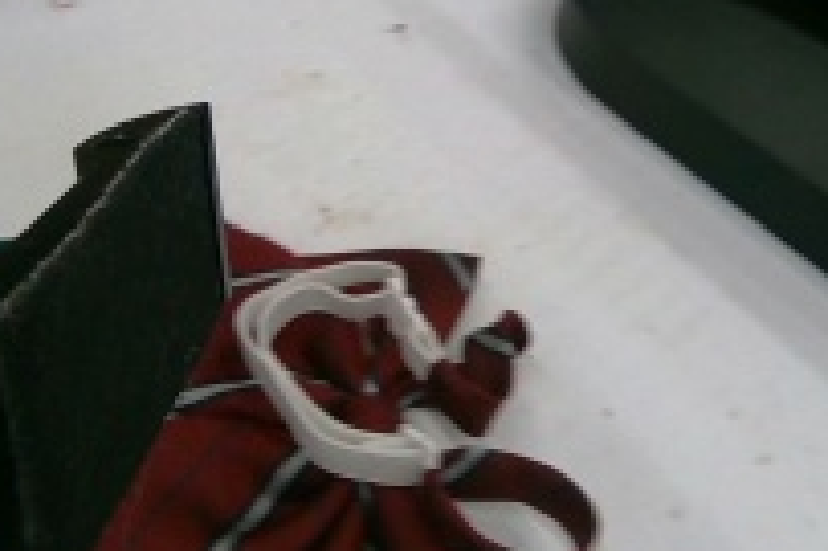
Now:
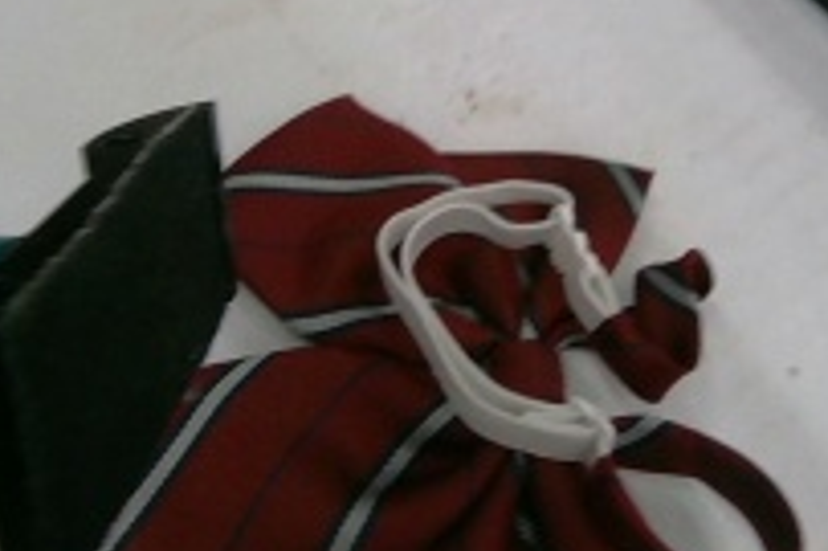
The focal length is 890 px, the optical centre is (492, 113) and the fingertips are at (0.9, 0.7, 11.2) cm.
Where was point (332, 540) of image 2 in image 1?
out of view
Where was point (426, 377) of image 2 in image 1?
[282, 433]
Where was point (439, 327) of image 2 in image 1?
[290, 382]
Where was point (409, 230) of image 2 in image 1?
[264, 309]
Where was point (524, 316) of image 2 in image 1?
[367, 376]
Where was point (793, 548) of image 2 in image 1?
[589, 528]
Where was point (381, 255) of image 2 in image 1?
[240, 331]
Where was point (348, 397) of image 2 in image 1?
[213, 457]
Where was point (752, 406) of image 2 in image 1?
[573, 443]
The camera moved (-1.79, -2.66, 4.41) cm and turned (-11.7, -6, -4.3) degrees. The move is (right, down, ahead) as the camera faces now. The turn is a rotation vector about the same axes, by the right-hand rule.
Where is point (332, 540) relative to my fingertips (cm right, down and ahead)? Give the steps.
In image 1: out of view, so can't triangulate
Depth by eye ≈ 16.6 cm
Right of the camera = (x - centre x) * depth / focal length = (332 - 492) * 16.6 / 890 = -3.0 cm
Down from the camera = (y - centre y) * depth / focal length = (540 - 113) * 16.6 / 890 = 8.0 cm
Offset = (right, down, depth) - fingertips = (-3.0, 8.0, 16.6) - (0.9, 0.7, 11.2) = (-3.9, 7.3, 5.4) cm
If I closed now, would that point be between the fingertips? no
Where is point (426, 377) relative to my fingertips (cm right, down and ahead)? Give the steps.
In image 1: (282, 433)
Lens distortion: small
Without the rotation = (282, 433) rotated by (11.7, 6, 4.3) degrees = (371, 223)
Shift in y = 223 - 377 = -154 px
Pixels from centre = 223 - 113 = 110 px
Depth = (focal length * move down - pixels from centre * move ahead) / shift = (890 * (-2.66) - 110 * 4.41) / (-154) = (-2367.4 - 485.1) / (-154) = -2852.5 / (-154) = 18.5 cm
Right of the camera = (x - centre x) * depth / focal length = (426 - 492) * 18.5 / 890 = -1.4 cm
Down from the camera = (y - centre y) * depth / focal length = (377 - 113) * 18.5 / 890 = 5.5 cm
Offset = (right, down, depth) - fingertips = (-1.4, 5.5, 18.5) - (0.9, 0.7, 11.2) = (-2.3, 4.8, 7.3) cm
If I closed now, would that point be between the fingertips? no
